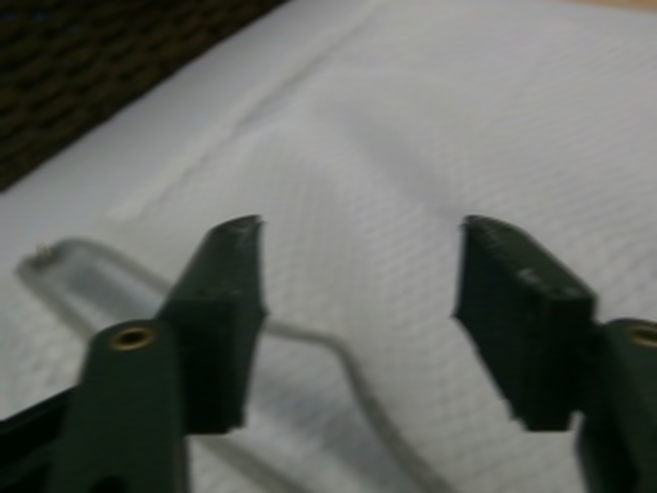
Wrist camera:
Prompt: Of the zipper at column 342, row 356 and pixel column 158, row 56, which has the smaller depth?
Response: zipper at column 342, row 356

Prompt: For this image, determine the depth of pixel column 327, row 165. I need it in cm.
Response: 23.4

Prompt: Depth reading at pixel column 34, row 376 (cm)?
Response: 17.2

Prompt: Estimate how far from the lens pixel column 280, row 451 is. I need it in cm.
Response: 14.6

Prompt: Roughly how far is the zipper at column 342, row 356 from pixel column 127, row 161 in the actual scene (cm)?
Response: 17.1

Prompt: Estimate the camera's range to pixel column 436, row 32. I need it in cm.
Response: 30.8

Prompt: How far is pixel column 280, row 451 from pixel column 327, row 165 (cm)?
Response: 13.5

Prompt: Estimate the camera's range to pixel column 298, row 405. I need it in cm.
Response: 15.7

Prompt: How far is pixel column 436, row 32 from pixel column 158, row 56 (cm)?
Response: 17.7

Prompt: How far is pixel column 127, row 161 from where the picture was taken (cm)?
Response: 26.2

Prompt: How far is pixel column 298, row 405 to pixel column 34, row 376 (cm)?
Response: 9.6

